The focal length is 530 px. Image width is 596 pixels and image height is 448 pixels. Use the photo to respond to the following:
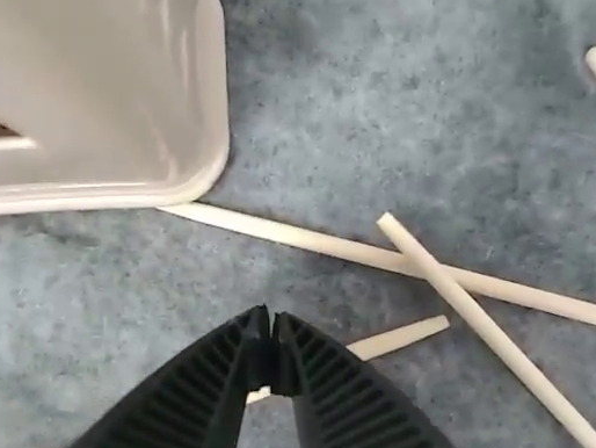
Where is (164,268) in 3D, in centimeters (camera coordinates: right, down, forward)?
(-3.8, 1.3, 14.9)

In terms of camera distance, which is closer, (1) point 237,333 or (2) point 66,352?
(1) point 237,333

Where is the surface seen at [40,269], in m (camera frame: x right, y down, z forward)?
(-0.073, 0.013, 0.150)

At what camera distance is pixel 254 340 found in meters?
0.114

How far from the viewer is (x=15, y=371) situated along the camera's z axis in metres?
0.147

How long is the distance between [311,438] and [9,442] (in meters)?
0.102

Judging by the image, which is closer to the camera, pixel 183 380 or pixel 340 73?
pixel 183 380

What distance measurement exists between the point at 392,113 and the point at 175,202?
0.068 meters

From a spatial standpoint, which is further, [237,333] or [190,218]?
[190,218]

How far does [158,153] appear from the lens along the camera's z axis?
0.126 m

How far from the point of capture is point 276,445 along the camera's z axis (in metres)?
0.144

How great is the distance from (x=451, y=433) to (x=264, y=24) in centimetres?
12.8

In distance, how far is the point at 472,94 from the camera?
154 millimetres

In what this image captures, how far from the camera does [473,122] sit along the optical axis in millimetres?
153

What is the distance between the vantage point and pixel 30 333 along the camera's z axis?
0.148 metres

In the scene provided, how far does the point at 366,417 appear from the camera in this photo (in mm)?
91

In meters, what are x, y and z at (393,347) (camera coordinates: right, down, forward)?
(0.026, 0.034, 0.144)

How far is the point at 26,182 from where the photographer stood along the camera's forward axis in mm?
141

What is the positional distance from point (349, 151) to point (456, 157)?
0.031 meters

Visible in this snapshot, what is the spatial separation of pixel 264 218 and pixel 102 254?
0.047 metres

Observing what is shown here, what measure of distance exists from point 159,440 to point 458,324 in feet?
0.300
